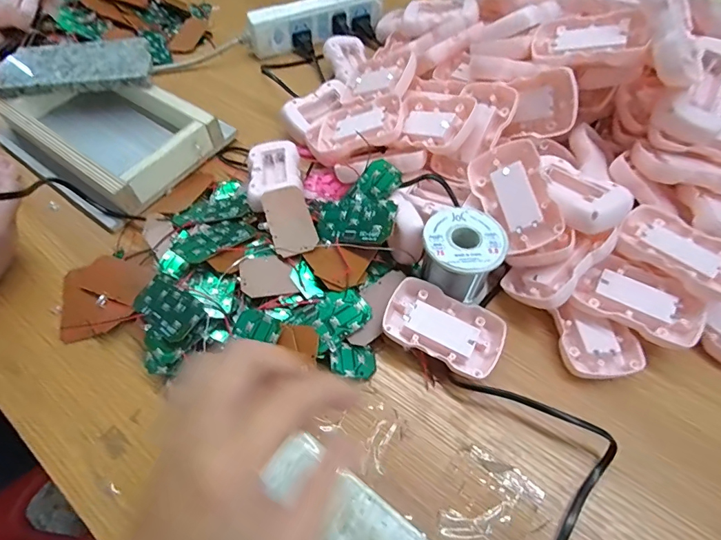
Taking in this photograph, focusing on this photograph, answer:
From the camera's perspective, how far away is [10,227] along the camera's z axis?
1.115ft

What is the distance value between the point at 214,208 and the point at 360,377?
0.721 feet

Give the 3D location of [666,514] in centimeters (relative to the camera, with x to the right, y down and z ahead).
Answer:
(19.7, 15.9, 27.9)

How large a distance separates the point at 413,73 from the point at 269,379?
0.366m

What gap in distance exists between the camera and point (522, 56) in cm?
39.3

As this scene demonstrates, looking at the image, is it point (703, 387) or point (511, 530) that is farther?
point (703, 387)

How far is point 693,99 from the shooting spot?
37.3 centimetres

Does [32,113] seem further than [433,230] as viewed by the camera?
Yes

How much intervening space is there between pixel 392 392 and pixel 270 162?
0.258 metres

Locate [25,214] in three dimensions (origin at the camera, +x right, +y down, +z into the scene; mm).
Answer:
(-339, -56, 394)

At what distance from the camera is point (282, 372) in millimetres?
171

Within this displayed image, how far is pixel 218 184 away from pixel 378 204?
0.636 feet

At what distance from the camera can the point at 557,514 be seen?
0.896 ft

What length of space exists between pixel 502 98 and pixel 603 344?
22.6 cm

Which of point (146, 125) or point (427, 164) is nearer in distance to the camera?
point (427, 164)

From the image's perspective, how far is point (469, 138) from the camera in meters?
0.386

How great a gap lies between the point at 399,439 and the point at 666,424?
0.625 ft

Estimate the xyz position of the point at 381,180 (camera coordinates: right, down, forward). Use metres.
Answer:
(0.017, -0.077, 0.358)

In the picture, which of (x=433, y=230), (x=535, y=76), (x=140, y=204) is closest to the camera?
(x=433, y=230)

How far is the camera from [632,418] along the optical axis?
0.311m

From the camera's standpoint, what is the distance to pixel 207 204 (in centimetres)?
40.0

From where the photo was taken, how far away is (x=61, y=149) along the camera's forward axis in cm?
43.2

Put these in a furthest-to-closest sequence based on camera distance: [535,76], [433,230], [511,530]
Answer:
[535,76] > [433,230] > [511,530]
